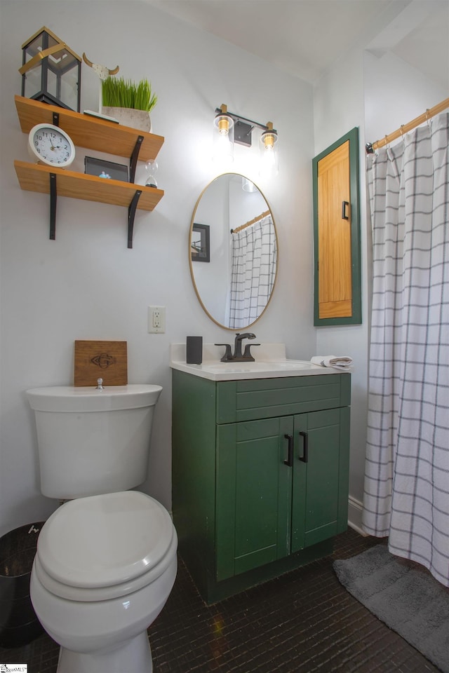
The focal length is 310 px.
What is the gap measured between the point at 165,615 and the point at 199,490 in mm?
436

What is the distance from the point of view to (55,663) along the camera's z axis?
3.05 feet

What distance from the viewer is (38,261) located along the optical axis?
4.19 ft

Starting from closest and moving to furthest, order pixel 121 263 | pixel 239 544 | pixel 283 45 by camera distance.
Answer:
pixel 239 544
pixel 121 263
pixel 283 45

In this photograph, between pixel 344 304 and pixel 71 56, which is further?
pixel 344 304

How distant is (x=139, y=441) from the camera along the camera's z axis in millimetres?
1234

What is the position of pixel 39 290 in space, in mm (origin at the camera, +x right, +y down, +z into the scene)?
(-771, -192, 1278)

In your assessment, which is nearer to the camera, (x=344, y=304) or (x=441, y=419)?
(x=441, y=419)

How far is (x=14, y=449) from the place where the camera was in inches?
48.3

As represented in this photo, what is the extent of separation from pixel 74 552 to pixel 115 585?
0.54ft

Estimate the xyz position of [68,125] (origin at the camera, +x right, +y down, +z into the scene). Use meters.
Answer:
(-0.62, -0.84, 1.21)

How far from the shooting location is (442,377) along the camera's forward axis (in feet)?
4.02

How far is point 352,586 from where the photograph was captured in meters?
1.23

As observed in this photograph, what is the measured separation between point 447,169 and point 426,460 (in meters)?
1.21

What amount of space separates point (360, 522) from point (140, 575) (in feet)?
4.31

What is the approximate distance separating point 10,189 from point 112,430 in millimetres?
1050

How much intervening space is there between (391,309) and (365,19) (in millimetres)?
1501

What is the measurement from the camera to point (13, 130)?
4.04ft

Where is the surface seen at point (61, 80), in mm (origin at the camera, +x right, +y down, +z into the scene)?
(-646, -1015, 1213)

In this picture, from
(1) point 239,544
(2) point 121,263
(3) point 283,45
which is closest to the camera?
(1) point 239,544

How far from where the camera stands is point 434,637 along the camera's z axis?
40.5 inches

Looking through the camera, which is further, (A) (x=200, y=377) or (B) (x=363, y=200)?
(B) (x=363, y=200)

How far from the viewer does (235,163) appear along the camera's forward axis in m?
1.71
